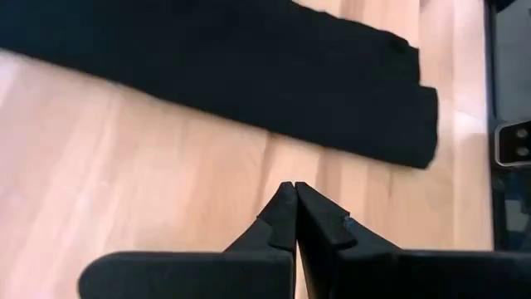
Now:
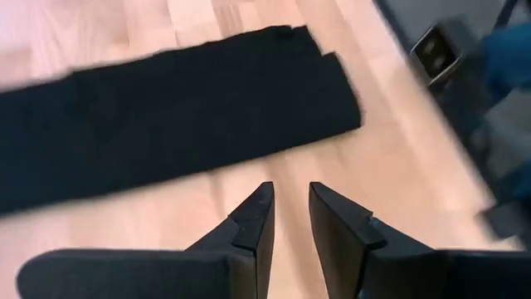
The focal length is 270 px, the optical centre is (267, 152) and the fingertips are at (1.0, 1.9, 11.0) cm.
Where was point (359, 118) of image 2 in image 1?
[429, 160]
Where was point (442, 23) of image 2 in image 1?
out of view
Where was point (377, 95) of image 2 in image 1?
[449, 148]
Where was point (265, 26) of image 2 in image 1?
[384, 28]
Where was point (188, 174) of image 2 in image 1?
[249, 124]
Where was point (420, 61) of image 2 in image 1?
[498, 141]
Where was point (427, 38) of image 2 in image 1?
[521, 125]
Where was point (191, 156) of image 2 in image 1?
[260, 110]
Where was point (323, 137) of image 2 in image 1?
[384, 159]
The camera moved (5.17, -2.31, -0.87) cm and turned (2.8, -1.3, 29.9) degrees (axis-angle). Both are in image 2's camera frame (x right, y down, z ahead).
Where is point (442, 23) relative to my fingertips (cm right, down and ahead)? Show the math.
In image 1: out of view, so can't triangulate
Depth by eye ≈ 23.9 cm
Right of the camera ≈ 15.7 cm
Down from the camera ≈ -11.6 cm
From the fingertips = (right, down, depth) - fingertips = (15.7, -11.6, 23.9) - (1.0, 1.9, 11.0) = (14.7, -13.5, 12.9) cm
Is that point where the fingertips would close? no
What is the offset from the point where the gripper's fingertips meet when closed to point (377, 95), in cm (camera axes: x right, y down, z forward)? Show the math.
In image 1: (449, 148)
Lens distortion: small
Corrected for the turn = (449, 148) rotated by (-2.8, 1.3, -29.9) degrees = (433, 68)
Parallax in x = 433 - 377 = 56 px
Pixels from centre = 433 - 267 = 166 px
Depth = (focal length · move right - pixels from centre · move ahead) / parallax = (270 · 5.17 - 166 · (-0.87)) / 56 = (1395.9 - (-144.42)) / 56 = 1540.32 / 56 = 27.5 cm
Right of the camera = (x - centre x) · depth / focal length = (377 - 267) · 27.5 / 270 = 11.2 cm
Down from the camera = (y - centre y) · depth / focal length = (95 - 152) · 27.5 / 270 = -5.8 cm
From the fingertips = (right, down, depth) - fingertips = (11.2, -5.8, 27.5) - (1.0, 1.9, 11.0) = (10.2, -7.7, 16.5) cm
Is that point where the fingertips would close? no
